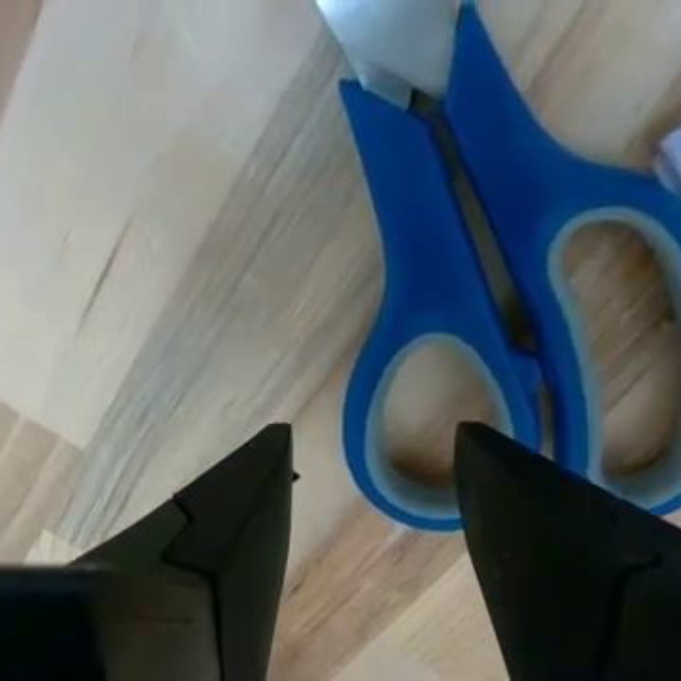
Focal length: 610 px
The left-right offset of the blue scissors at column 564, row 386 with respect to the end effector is 3.5 cm to the right.
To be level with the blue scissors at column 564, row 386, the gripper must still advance 0.7 cm.
